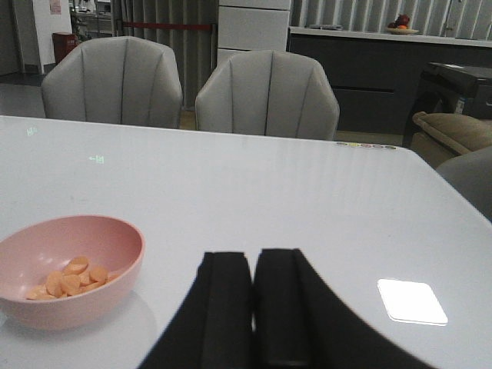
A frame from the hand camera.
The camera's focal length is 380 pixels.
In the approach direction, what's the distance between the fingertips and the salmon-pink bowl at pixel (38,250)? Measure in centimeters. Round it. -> Roughly 22 cm.
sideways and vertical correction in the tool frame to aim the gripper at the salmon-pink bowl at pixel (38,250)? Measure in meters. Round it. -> Left 0.20 m, then down 0.13 m.
